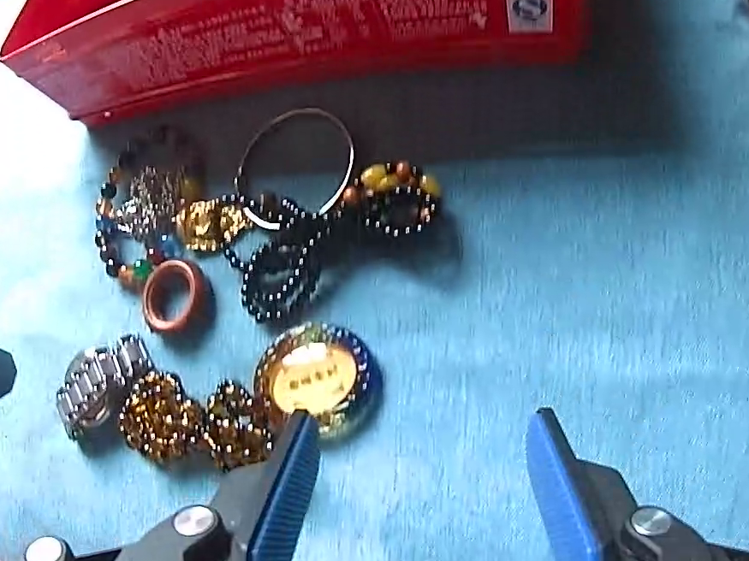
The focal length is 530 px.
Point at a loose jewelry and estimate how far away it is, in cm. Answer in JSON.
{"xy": [252, 282], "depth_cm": 17.2}
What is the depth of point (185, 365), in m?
0.18
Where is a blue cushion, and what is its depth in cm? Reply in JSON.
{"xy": [593, 333], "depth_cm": 15.1}
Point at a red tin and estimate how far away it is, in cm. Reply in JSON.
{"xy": [336, 17], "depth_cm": 15.7}
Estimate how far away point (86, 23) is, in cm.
14.6
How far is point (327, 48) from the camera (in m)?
0.17
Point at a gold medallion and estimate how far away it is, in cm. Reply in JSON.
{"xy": [319, 380], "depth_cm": 15.9}
